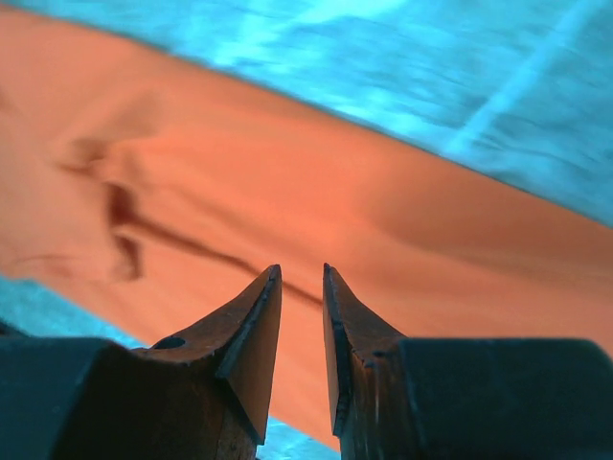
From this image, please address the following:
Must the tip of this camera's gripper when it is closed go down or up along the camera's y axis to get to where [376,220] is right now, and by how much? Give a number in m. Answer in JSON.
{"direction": "up", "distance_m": 0.022}

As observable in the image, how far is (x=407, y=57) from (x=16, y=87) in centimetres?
22.3

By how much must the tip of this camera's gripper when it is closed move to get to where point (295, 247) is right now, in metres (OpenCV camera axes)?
(-0.005, -0.007, 0.065)

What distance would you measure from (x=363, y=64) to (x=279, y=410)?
249 millimetres

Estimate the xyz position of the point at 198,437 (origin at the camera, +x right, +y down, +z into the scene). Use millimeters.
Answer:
(-19, 35, 63)

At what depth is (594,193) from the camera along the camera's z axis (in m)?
0.150

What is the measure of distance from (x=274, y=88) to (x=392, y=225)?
0.087 meters

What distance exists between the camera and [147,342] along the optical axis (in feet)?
1.015

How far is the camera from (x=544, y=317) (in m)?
0.180

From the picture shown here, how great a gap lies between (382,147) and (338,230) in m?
0.050

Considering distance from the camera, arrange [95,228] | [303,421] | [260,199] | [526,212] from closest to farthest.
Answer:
[526,212] < [260,199] < [95,228] < [303,421]

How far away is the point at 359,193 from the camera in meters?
0.186

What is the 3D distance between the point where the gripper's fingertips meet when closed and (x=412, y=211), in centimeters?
6.6

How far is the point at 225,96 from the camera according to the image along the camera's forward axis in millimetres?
188

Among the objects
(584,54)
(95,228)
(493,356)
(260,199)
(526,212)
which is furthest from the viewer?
(95,228)

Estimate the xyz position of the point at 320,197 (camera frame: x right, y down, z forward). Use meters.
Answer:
(0.003, -0.016, 0.194)

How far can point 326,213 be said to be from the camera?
19.7 centimetres

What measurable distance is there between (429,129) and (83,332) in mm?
345

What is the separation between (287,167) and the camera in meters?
0.194

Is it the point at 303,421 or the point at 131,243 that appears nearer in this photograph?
the point at 131,243

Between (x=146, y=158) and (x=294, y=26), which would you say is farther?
(x=146, y=158)

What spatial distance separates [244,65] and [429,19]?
85 millimetres

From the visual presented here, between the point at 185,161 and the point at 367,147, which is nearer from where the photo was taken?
the point at 367,147

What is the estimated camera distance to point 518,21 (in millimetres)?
135

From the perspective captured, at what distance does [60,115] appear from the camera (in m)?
0.210

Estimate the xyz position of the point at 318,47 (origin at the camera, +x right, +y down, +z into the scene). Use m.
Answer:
(0.002, -0.079, 0.163)

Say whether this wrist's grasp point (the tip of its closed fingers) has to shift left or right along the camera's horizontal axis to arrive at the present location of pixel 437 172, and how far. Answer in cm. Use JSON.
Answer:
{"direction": "right", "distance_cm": 6.0}
